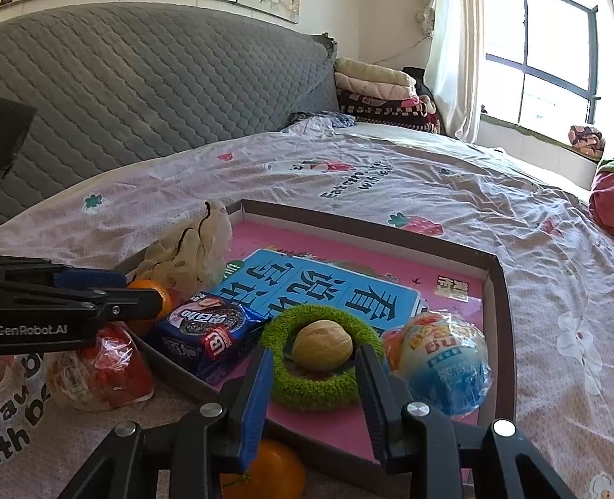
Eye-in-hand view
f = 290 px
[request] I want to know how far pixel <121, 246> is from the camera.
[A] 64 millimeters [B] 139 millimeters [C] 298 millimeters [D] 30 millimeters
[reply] C
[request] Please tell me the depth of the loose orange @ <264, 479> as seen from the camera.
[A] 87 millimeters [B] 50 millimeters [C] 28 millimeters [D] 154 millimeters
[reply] A
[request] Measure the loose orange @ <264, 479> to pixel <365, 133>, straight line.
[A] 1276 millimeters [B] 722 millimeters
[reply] A
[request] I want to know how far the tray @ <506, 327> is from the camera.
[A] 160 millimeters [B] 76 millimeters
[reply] A
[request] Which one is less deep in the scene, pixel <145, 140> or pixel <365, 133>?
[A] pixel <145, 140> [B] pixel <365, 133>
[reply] A
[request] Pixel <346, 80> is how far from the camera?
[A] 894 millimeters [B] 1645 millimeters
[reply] B
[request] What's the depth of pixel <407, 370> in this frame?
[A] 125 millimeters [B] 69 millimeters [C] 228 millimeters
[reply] A
